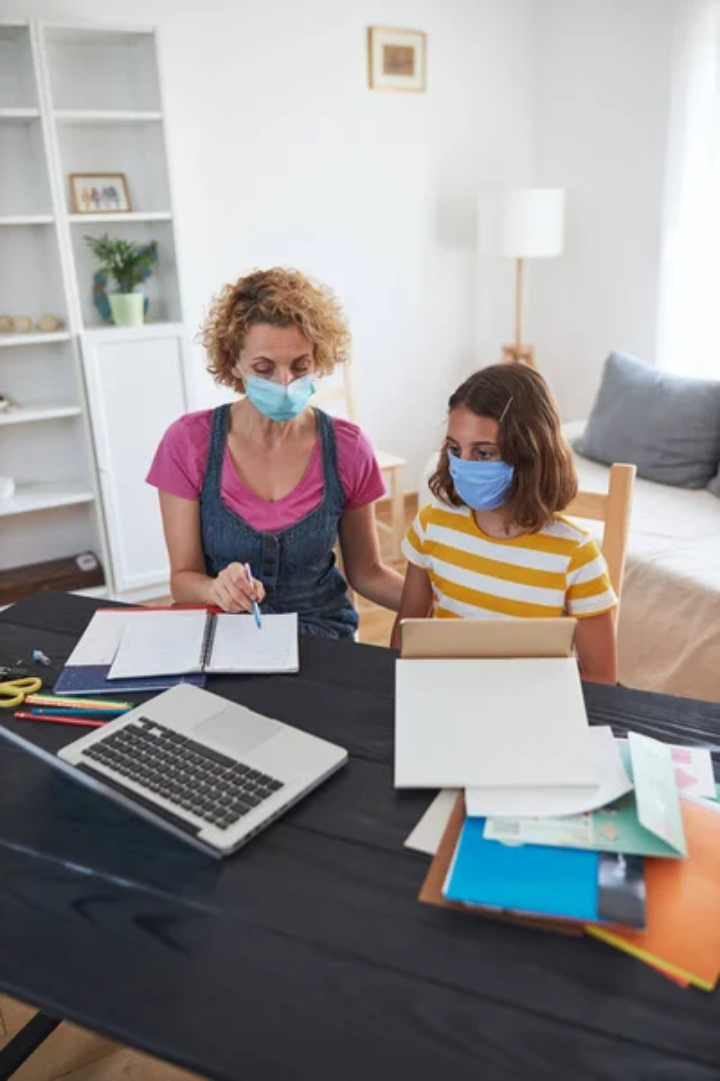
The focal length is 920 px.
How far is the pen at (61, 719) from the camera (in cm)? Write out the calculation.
Opposite edges: (13, 715), (105, 724)
Real size parallel to the image plane ≈ 11.8 cm
Size in pixels = √((105 - 13)² + (724 - 715)²) = 92 px
Depth = focal length × real size / size in pixels = 920 × 11.8 / 92 = 118.0 cm
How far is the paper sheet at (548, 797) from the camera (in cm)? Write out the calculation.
Opposite edges: (468, 816), (618, 741)
Real size parallel to the image plane ≈ 17.1 cm
Size in pixels = √((618 - 468)² + (816 - 741)²) = 168 px
Depth = focal length × real size / size in pixels = 920 × 17.1 / 168 = 93.6 cm
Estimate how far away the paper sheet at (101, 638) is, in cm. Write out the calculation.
Opposite edges: (65, 665), (127, 612)
Real size parallel to the image plane ≈ 12.2 cm
Size in pixels = √((127 - 65)² + (665 - 612)²) = 82 px
Depth = focal length × real size / size in pixels = 920 × 12.2 / 82 = 136.9 cm
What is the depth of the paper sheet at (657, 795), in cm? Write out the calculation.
Opposite edges: (659, 742), (676, 855)
Real size parallel to the image plane ≈ 11.6 cm
Size in pixels = √((676 - 659)² + (855 - 742)²) = 114 px
Depth = focal length × real size / size in pixels = 920 × 11.6 / 114 = 93.6 cm
